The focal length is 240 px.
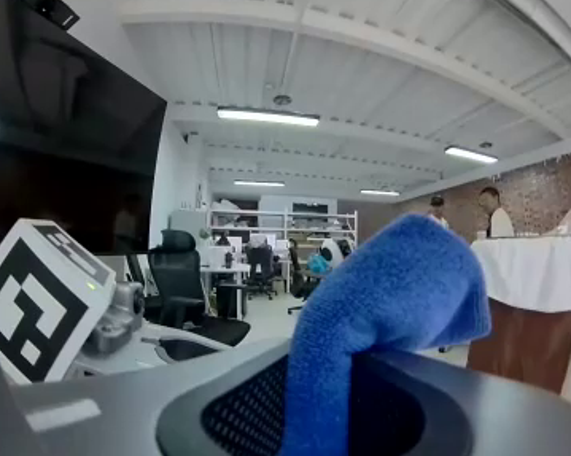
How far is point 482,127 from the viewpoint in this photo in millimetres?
2672

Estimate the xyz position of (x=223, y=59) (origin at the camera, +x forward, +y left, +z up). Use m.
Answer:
(2.154, 0.680, 1.708)

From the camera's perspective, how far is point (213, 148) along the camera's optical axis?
13.996 feet

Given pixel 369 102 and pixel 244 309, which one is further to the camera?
pixel 244 309

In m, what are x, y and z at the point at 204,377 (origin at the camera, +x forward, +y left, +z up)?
(0.067, 0.026, -0.046)

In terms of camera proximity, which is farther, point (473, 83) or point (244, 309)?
point (244, 309)

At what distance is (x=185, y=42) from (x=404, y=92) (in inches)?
95.29

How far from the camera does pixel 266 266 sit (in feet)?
14.44

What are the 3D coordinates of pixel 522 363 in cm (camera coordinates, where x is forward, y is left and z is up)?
(52.4, -80.0, -48.5)

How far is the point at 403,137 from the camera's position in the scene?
3332 mm

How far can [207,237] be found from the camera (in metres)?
2.94

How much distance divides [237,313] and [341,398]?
9.972 ft

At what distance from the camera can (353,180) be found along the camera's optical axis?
188.62 inches

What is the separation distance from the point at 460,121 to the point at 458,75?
1.32 metres

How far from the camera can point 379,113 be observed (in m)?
2.90

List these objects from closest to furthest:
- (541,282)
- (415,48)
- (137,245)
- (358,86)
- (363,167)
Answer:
1. (541,282)
2. (137,245)
3. (415,48)
4. (358,86)
5. (363,167)

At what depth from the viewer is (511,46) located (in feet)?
4.16

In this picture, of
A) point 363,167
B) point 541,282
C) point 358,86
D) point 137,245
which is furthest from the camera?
point 363,167

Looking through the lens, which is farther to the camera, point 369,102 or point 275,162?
point 275,162

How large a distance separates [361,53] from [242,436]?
8.603ft

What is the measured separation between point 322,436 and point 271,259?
4.39 metres

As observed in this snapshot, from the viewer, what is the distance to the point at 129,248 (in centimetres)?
88.8
